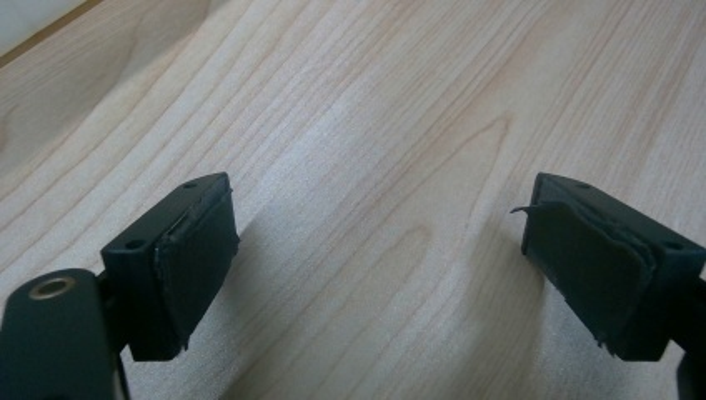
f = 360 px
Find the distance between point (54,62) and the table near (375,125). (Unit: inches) 4.6 inches
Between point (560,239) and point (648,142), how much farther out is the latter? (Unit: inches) 1.4 inches
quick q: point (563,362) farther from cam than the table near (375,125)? no
